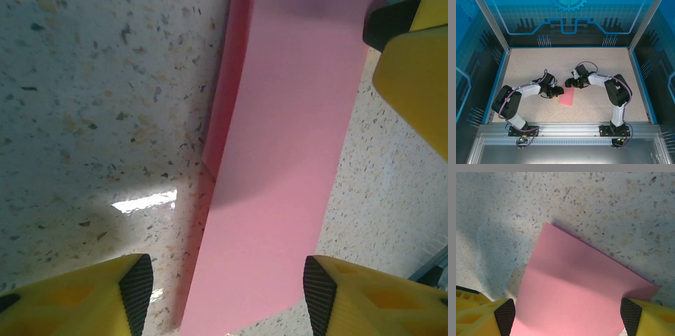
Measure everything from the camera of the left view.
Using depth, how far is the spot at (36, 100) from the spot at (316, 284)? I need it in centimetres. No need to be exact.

Estimated: 9 centimetres.

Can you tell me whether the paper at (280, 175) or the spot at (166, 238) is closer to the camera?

It's the spot at (166, 238).

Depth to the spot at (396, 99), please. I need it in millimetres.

The spot at (396, 99) sits about 76 millimetres away.

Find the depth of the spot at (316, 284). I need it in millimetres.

82 millimetres from the camera.

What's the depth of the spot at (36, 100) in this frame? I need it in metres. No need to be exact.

It's roughly 0.07 metres from the lens.

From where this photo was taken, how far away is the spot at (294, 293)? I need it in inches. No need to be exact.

7 inches, roughly.

